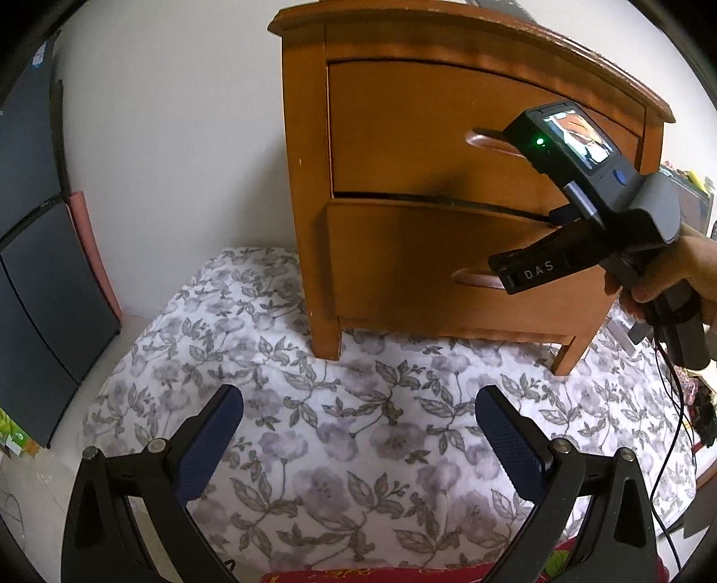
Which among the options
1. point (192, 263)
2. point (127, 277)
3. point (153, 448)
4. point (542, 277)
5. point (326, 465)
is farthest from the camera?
point (127, 277)

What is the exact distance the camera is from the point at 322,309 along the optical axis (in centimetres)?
38.6

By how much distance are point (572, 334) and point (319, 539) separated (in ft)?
1.446

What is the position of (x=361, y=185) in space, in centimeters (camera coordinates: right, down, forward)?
(0.4, -13.3, 27.7)

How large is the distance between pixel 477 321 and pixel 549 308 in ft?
0.339

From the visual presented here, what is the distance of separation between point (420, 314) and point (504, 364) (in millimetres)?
223

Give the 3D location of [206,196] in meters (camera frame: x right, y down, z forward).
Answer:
(-0.474, -0.352, 0.716)

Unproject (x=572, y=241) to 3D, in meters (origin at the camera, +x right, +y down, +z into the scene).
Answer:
(0.126, -0.039, 0.121)

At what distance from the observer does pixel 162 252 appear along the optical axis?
35.04 inches

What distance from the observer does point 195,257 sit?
874mm

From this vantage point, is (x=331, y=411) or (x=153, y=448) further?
(x=331, y=411)

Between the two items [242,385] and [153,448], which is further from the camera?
[242,385]

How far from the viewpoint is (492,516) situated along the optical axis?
0.240 m

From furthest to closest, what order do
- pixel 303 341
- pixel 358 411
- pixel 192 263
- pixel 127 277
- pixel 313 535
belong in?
pixel 127 277
pixel 192 263
pixel 303 341
pixel 358 411
pixel 313 535

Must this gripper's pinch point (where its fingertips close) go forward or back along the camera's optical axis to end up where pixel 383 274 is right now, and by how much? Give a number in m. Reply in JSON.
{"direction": "forward", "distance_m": 0.174}

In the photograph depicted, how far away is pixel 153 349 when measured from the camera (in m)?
0.459

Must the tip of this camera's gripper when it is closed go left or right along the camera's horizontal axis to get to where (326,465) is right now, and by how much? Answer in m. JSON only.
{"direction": "left", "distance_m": 0.040}

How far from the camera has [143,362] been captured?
432mm

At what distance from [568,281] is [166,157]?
42.07 inches

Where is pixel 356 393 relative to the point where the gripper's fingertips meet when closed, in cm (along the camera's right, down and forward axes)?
(-0.2, 9.2, 27.0)

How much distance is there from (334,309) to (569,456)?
310 mm

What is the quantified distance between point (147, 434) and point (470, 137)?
60.1 centimetres

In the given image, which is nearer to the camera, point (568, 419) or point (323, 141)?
point (323, 141)

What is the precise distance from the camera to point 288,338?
1.601 feet

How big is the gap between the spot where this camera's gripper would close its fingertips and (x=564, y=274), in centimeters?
14.2

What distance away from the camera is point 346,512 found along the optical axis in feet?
0.864

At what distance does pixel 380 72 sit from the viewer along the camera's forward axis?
0.193 m
